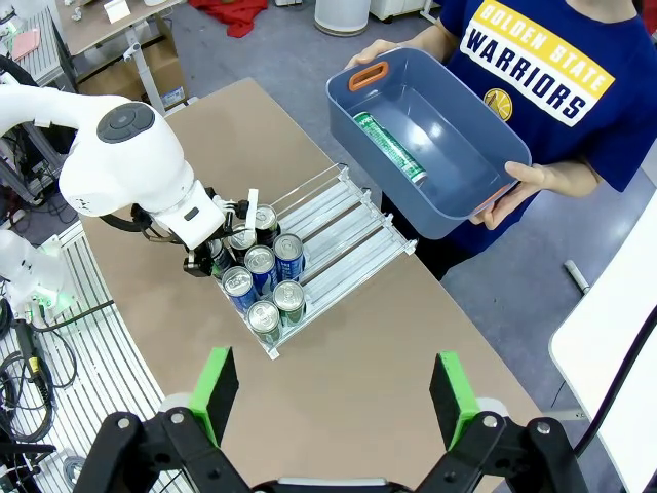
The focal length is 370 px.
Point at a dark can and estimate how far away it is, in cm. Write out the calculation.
Pixel: (238, 281)
Opposite edges: (229, 295), (253, 281)
Span in pixels = √((253 - 229)² + (295 - 281)²) = 28 px
Real span ≈ 4.6 cm
Distance = focal length · real span / span in pixels = 370 · 4.6 / 28 = 60.8 cm
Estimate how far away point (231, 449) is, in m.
0.616
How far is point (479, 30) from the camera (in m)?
0.514
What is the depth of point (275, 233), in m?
0.687
